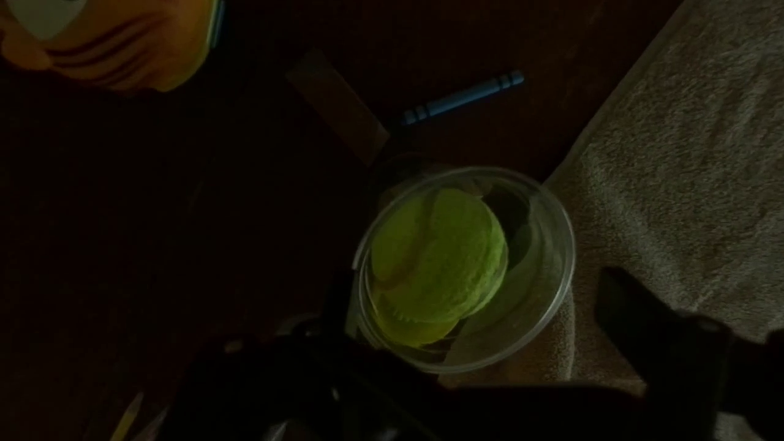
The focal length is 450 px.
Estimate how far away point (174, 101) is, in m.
0.237
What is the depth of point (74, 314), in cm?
27.2
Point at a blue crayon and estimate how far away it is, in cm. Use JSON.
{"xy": [462, 98], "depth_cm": 26.1}
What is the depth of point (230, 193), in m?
0.262
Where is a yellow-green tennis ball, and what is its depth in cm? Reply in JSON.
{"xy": [438, 251], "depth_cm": 18.4}
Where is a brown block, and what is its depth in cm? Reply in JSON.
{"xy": [340, 106], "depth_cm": 23.4}
